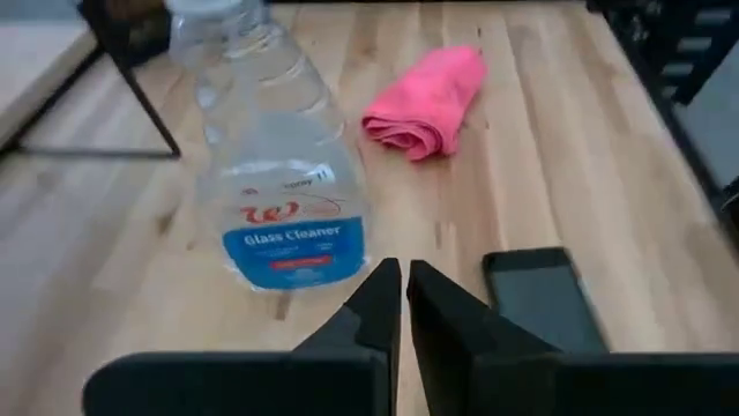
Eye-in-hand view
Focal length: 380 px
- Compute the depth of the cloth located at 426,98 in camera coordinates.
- ~39.6 cm
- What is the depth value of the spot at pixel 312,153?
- ~20.6 cm
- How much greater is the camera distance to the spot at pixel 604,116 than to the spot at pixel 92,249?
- ~7.8 cm
